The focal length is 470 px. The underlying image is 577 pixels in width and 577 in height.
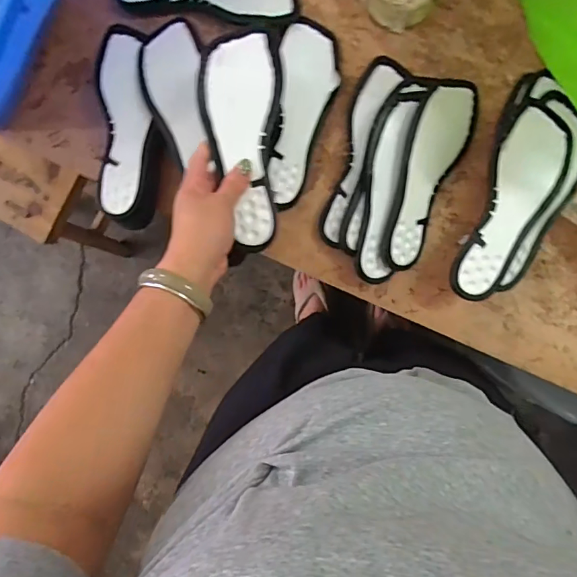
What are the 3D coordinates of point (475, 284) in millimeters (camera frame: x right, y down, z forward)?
(214, -5, 540)

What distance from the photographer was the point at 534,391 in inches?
43.12

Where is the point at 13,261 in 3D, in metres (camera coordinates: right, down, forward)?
(-0.834, -0.082, 1.427)

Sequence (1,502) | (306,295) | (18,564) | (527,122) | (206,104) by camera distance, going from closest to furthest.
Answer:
(18,564), (1,502), (206,104), (527,122), (306,295)

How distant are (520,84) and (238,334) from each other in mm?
992

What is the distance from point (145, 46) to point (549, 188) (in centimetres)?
50.0

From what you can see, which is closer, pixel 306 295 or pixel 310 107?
pixel 310 107

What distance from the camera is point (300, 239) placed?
1.995 ft

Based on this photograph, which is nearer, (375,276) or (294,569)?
(294,569)

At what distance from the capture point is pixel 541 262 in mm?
583

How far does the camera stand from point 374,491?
211mm

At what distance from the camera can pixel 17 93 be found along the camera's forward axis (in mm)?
603

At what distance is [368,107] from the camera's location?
1.872 feet

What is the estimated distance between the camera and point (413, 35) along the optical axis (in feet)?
1.90

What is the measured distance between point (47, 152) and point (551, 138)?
0.64 meters

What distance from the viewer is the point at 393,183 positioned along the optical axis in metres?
0.56

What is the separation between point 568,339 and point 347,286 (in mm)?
280

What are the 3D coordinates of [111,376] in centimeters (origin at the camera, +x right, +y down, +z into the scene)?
(-12.9, 6.5, 34.5)

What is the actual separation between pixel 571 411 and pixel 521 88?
785mm

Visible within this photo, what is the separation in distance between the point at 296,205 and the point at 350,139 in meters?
0.10

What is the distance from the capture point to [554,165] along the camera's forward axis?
1.730ft

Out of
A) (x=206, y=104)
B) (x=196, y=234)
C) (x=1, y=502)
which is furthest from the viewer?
(x=206, y=104)

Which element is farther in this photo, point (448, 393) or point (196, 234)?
point (196, 234)
